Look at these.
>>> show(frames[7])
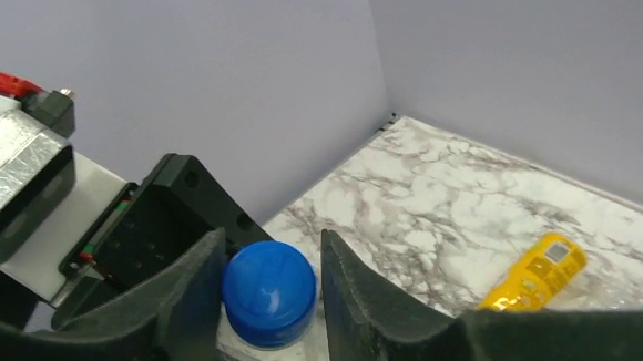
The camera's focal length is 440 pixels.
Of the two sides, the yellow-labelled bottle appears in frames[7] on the right.
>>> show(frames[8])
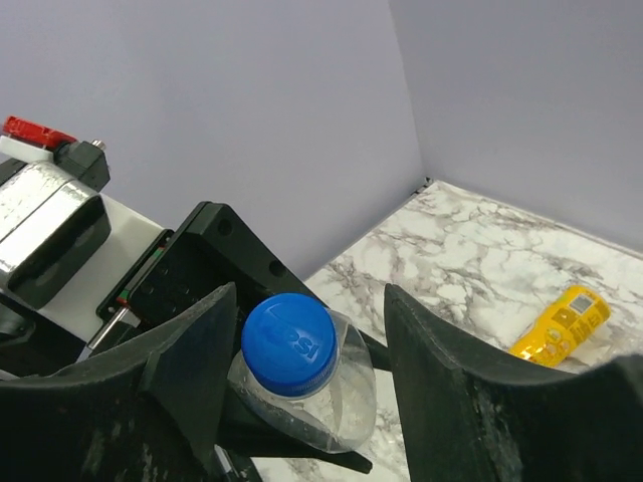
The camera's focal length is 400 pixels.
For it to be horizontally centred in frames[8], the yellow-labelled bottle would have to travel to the left.
